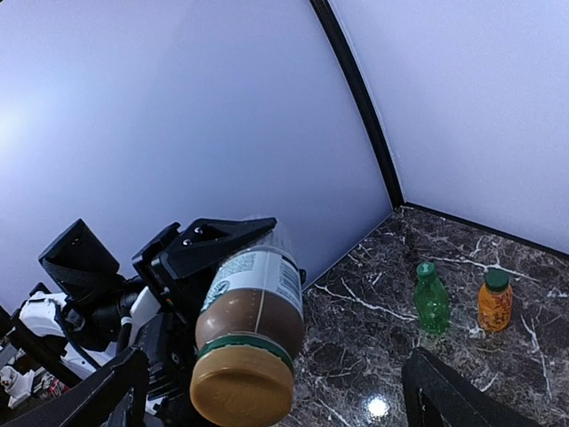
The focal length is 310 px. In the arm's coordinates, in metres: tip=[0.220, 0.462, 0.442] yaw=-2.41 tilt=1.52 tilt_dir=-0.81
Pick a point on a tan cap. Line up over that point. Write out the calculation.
Tan cap: at (242, 384)
Spot straight below the gripper: (277, 369)
Error right in the picture ≈ -0.011 m
Error up in the picture ≈ -0.005 m
Picture right, in the arm's axes = (cos(yaw), sin(yaw)) = (cos(-2.41), sin(-2.41)) = (-0.744, -0.668)
Picture up, in the arm's axes = (-sin(yaw), cos(yaw)) = (0.668, -0.744)
Move = error right * picture right + error up * picture up = -0.011 * (-0.744, -0.668) + (-0.005) * (0.668, -0.744) = (0.005, 0.011) m
Target = tip + move = (0.220, 0.462) + (0.005, 0.011) = (0.225, 0.473) m
Distance to move = sqrt(0.005^2 + 0.011^2) = 0.012 m
Already lined up (within 0.02 m)? 0.012 < 0.02, so yes
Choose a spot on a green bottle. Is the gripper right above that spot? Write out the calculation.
Green bottle: at (431, 297)
Spot straight below the gripper: (277, 369)
Error right in the picture ≈ 0.123 m
Error up in the picture ≈ 0.258 m
Picture right, in the arm's axes = (cos(yaw), sin(yaw)) = (cos(-2.41), sin(-2.41)) = (-0.744, -0.668)
Picture up, in the arm's axes = (-sin(yaw), cos(yaw)) = (0.668, -0.744)
Move = error right * picture right + error up * picture up = 0.123 * (-0.744, -0.668) + 0.258 * (0.668, -0.744) = (0.081, -0.274) m
Target = tip + move = (0.220, 0.462) + (0.081, -0.274) = (0.301, 0.188) m
Distance to move = sqrt(0.081^2 + (-0.274)^2) = 0.286 m
Lined up (within 0.02 m)? 0.286 >= 0.02, so no
